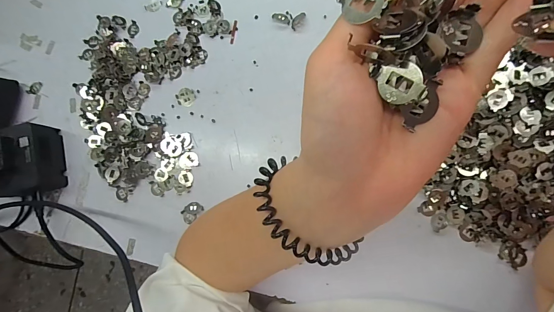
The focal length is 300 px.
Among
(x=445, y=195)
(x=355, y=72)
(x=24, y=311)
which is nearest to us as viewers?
(x=355, y=72)

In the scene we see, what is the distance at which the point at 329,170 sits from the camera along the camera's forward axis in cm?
12.5

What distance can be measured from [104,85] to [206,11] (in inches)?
6.19

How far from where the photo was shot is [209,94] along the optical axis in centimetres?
36.8

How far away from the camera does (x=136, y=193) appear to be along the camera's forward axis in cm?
36.9

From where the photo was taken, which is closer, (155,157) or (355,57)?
(355,57)

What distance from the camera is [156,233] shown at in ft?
1.201

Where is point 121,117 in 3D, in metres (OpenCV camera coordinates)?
(-0.193, -0.047, 0.375)

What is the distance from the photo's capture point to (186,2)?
1.258ft

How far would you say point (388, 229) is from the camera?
12.95 inches

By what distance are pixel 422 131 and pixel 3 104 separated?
47.8 cm

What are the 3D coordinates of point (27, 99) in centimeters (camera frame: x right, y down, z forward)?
(-33.0, -7.5, 40.2)

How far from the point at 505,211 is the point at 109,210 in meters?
0.433

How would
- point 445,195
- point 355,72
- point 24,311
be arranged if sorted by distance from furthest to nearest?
point 24,311 → point 445,195 → point 355,72

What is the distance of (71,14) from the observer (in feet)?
1.343

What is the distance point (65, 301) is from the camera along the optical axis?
1310 mm

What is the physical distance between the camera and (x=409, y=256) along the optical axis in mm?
321

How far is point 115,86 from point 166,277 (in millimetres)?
253

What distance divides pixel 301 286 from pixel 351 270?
5.7cm

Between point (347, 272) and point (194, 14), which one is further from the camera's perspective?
point (194, 14)

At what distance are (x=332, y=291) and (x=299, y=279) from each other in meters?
0.037

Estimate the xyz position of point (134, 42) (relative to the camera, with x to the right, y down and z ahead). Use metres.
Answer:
(-0.183, -0.145, 0.389)
